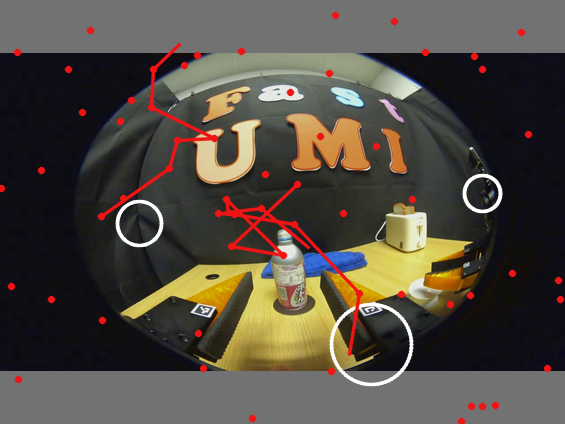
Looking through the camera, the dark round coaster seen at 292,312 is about 0.256 metres away.
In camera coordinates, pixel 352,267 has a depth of 0.423 metres.
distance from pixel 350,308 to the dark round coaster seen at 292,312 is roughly 0.267 metres
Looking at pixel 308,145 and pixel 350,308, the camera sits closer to pixel 350,308.
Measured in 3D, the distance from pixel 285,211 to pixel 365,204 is 0.393 metres.
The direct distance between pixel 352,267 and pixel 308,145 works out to 0.574 metres.
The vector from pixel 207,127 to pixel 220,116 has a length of 0.093 metres.
